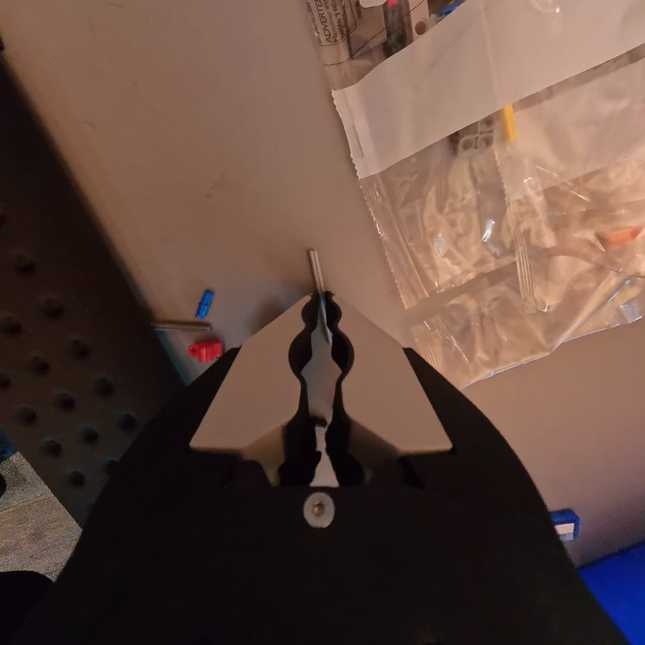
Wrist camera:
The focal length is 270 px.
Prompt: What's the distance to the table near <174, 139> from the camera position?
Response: Roughly 13.4 cm from the viewpoint.

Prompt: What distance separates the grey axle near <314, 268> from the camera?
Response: Around 14.8 cm.

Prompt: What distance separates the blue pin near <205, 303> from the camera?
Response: Its depth is about 14.7 cm.

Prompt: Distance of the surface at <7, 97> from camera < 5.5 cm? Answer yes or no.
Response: No

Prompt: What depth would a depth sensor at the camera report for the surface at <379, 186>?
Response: 14.2 cm, roughly.

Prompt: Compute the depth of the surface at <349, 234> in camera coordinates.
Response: Approximately 14.7 cm.

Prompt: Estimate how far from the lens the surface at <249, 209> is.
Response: Depth: 14.2 cm.

